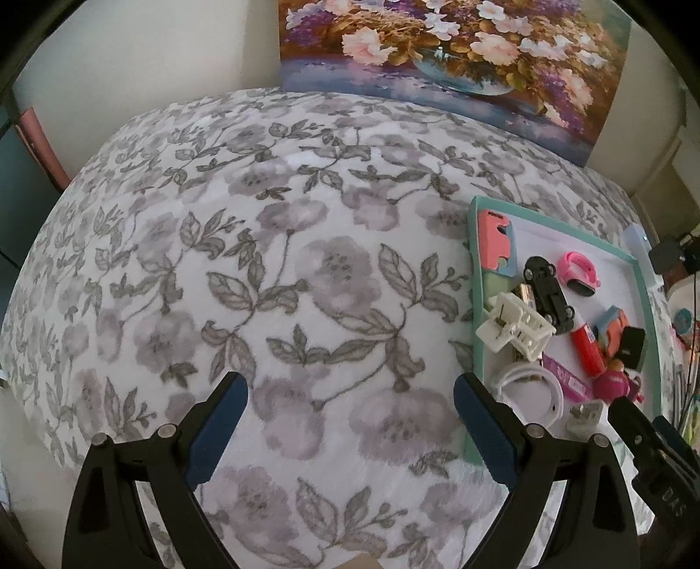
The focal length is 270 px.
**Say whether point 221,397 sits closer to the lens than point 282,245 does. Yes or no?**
yes

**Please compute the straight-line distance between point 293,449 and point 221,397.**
around 10.4 centimetres

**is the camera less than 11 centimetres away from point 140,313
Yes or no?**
no

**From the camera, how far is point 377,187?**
around 26.3 centimetres

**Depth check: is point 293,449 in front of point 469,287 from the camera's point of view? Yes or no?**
yes

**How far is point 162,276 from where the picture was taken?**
around 22.0 centimetres

